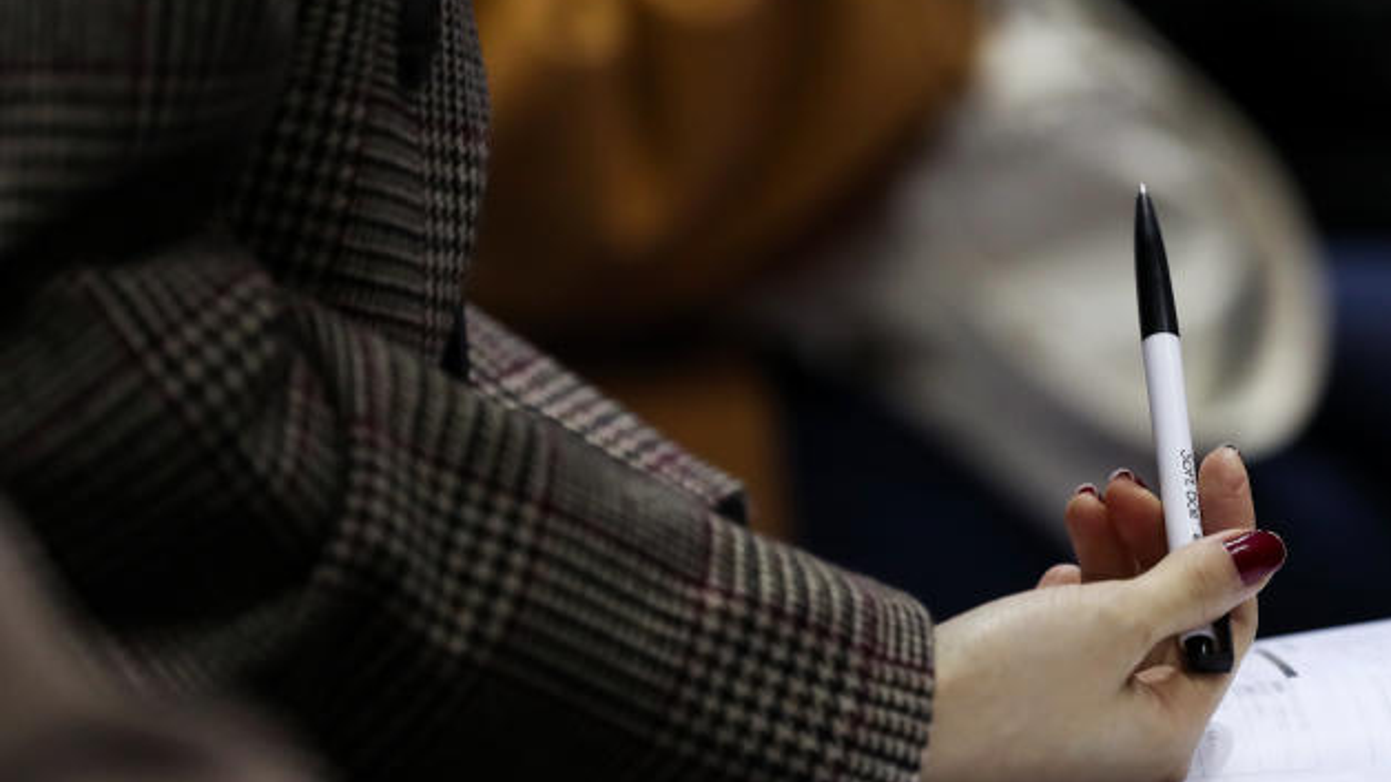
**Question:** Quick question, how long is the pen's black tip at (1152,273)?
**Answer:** Approximately 0.043 meters

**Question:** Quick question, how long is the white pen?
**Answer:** Approximately 0.139 meters

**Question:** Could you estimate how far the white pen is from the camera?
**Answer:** Approximately 1.162 meters

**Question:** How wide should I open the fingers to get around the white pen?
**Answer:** Approximately 0.009 meters

